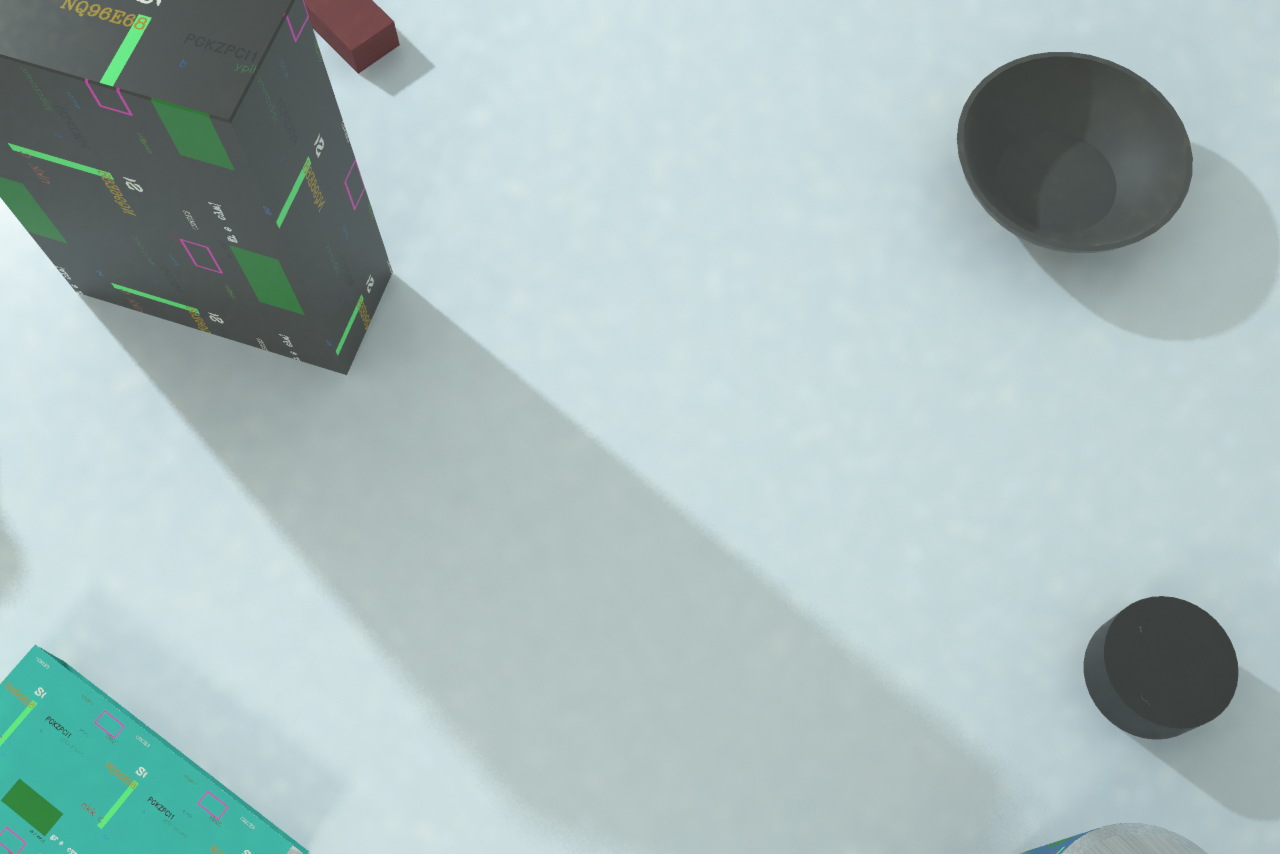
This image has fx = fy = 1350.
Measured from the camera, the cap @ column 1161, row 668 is 22.8 inches away.
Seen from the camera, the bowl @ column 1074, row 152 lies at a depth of 27.8 inches.
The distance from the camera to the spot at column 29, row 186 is 22.4 inches.
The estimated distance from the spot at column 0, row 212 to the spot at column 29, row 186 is 5.5 inches.
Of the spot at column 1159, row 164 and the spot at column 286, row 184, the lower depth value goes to the spot at column 286, row 184.
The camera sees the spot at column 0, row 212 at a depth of 27.2 inches.
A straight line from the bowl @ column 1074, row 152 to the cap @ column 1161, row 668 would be 10.9 inches long.
